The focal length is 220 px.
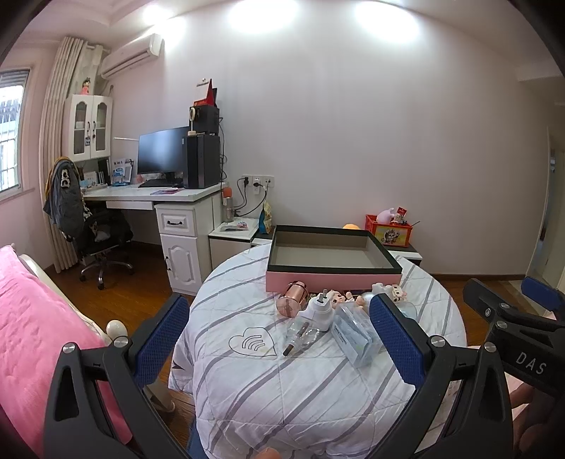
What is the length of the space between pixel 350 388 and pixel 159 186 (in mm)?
1732

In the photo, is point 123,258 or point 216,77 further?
point 123,258

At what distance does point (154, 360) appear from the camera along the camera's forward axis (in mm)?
67

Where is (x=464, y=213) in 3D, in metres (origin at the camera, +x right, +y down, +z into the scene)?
(1.687, -0.168, 1.416)

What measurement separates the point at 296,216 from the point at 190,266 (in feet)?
2.851

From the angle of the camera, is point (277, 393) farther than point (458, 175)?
No

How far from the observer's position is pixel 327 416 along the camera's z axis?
0.176 meters

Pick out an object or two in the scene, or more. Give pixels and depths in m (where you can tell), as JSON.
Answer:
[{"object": "striped quilt", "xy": [282, 388], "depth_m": 0.216}, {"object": "clear plastic case", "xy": [356, 335]}, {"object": "office chair", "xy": [95, 239], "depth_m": 1.263}, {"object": "rose-gold bottle", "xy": [292, 298], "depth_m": 0.341}]

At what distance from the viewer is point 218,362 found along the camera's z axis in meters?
0.250

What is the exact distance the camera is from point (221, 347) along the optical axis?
0.275 metres

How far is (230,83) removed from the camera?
55.18 inches

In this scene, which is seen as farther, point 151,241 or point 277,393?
point 151,241

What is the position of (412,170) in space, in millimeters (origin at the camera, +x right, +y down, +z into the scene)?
(1055, -482, 1414)

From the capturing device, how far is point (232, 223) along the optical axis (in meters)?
1.585

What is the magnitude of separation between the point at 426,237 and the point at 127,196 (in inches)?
93.27

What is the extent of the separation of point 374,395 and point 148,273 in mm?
1919

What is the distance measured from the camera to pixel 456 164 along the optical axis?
1.303m

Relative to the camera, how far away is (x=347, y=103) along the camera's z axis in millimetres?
1340
